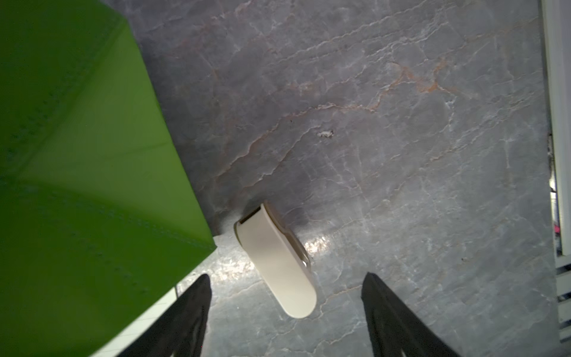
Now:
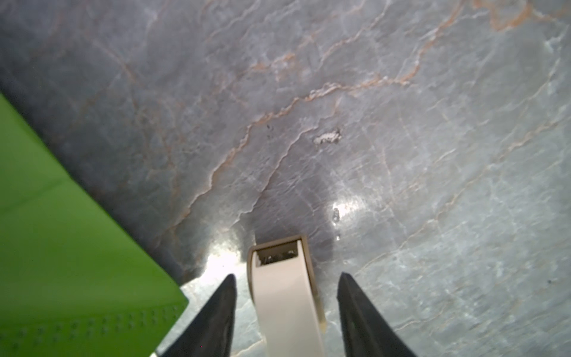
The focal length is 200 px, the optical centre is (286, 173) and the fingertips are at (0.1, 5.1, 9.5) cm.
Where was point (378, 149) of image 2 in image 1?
[355, 146]
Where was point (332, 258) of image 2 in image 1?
[319, 218]
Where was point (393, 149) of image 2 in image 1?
[363, 148]
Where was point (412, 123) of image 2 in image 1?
[375, 134]
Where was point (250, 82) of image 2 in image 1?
[285, 93]
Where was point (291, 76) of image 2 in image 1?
[308, 94]
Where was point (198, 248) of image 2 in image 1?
[229, 196]
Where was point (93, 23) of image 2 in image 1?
[203, 45]
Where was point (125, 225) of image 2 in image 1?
[184, 170]
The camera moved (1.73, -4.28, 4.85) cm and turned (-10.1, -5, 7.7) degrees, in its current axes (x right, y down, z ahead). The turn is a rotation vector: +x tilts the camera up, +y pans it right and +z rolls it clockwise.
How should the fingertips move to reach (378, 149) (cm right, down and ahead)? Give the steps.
In image 1: (355, 146)
Lens distortion: small
Without the rotation = (355, 146) rotated by (10.1, 5, -7.7) degrees = (372, 96)
Disparity in y = 96 - 149 = -53 px
Pixels from centre = 96 - 173 = -77 px
Depth = (focal length × move down - pixels from centre × move ahead) / disparity = (200 × (-4.28) - (-77) × 4.85) / (-53) = (-856 - (-373.45)) / (-53) = -482.55 / (-53) = 9.1 cm
Right of the camera = (x - centre x) × depth / focal length = (378 - 286) × 9.1 / 200 = 4.2 cm
Down from the camera = (y - centre y) × depth / focal length = (149 - 173) × 9.1 / 200 = -1.1 cm
Offset = (right, down, depth) - fingertips = (4.2, -1.1, 9.1) - (0.1, 5.1, 9.5) = (4.1, -6.2, -0.4) cm
Would the fingertips close on that exact spot? no
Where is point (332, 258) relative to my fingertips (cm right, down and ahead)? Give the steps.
In image 1: (319, 218)
Lens distortion: small
Without the rotation = (319, 218) rotated by (10.1, 5, -7.7) degrees = (340, 177)
Disparity in y = 177 - 258 = -81 px
Pixels from centre = 177 - 173 = 4 px
Depth = (focal length × move down - pixels from centre × move ahead) / disparity = (200 × (-4.28) - 4 × 4.85) / (-81) = (-856 - 19.4) / (-81) = -875.4 / (-81) = 10.8 cm
Right of the camera ≈ 2.4 cm
Down from the camera ≈ 4.3 cm
Offset = (right, down, depth) - fingertips = (2.4, 4.3, 10.8) - (0.1, 5.1, 9.5) = (2.3, -0.8, 1.3) cm
Would the fingertips close on that exact spot? no
